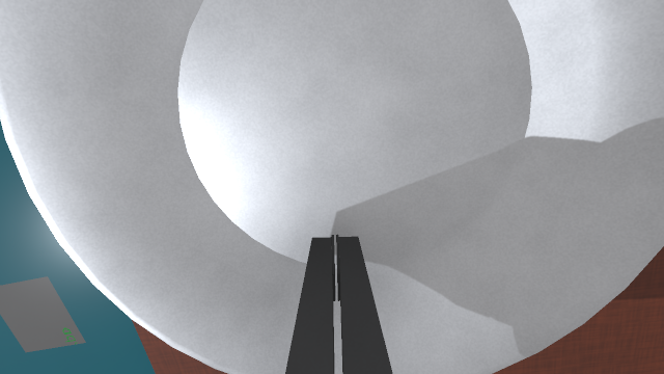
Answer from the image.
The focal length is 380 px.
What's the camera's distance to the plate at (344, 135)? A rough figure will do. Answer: roughly 0.12 m
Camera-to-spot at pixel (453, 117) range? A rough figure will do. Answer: roughly 0.12 m
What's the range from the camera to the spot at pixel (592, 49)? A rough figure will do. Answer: roughly 0.11 m
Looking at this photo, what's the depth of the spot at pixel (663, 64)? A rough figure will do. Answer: roughly 0.10 m
